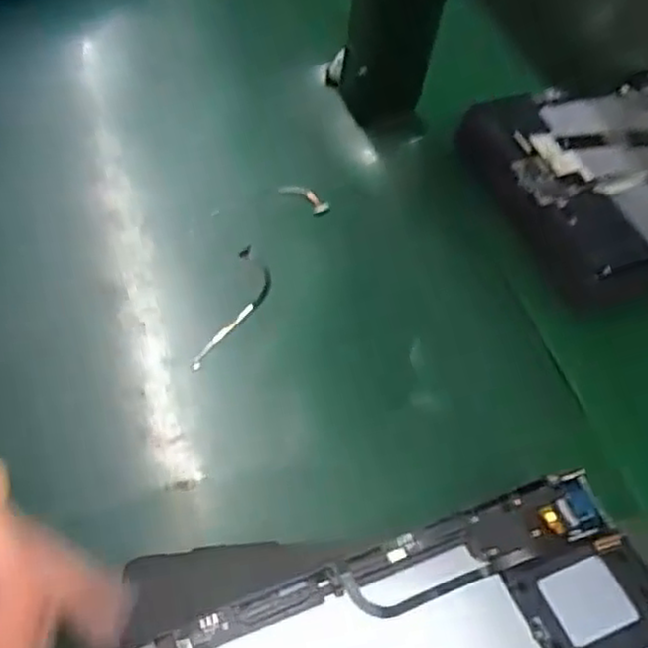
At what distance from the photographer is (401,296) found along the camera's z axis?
428 millimetres

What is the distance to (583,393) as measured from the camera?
444 mm

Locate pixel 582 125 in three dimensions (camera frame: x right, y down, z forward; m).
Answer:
(0.166, -0.131, 0.493)

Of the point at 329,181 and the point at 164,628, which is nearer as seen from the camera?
the point at 164,628

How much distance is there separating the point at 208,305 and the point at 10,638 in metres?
0.23

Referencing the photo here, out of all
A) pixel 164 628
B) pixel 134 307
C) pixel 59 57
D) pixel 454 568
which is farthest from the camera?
pixel 59 57

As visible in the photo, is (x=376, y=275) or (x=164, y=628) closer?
(x=164, y=628)

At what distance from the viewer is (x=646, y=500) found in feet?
1.49

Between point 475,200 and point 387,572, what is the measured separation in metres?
0.23

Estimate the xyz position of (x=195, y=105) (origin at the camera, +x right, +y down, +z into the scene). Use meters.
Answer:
(-0.096, -0.163, 0.526)

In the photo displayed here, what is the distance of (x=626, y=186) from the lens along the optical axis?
1.509ft

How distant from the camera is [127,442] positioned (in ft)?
1.18

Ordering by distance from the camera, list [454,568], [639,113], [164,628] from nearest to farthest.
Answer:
[164,628]
[454,568]
[639,113]

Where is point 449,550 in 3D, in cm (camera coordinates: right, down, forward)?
(5.2, 9.7, 32.1)

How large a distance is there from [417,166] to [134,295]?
0.20 m

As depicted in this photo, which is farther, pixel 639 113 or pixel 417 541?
pixel 639 113

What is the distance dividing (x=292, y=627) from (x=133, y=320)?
0.18 m

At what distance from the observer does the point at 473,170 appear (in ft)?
1.51

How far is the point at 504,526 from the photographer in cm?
32.8

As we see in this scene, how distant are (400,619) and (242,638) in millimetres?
65

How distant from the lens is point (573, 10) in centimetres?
101.0

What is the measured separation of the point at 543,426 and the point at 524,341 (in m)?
0.05

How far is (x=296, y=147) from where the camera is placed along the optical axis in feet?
1.58
